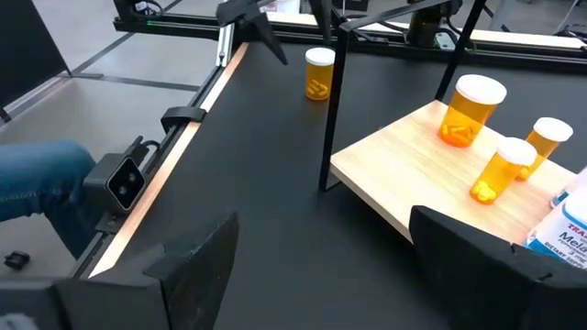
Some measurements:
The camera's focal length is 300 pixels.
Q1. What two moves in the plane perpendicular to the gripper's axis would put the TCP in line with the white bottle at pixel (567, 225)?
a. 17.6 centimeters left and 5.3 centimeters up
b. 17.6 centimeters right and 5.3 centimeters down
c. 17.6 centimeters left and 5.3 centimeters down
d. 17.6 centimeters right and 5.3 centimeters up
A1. b

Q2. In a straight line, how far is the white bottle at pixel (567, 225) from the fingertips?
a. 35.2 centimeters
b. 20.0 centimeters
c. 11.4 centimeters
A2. b

